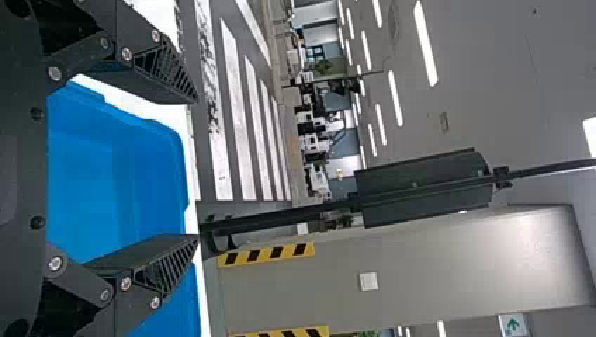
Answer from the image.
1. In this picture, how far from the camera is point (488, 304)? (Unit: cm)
Depth: 218.5 centimeters.
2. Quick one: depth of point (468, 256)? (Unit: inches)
It's roughly 88.1 inches from the lens.
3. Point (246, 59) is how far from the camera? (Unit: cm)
That's 471.9 centimeters.
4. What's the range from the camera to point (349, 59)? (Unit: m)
Somewhere near 7.072 meters.
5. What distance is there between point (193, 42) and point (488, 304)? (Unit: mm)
It comes to 3186 millimeters.
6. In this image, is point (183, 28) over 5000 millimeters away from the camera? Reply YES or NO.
NO
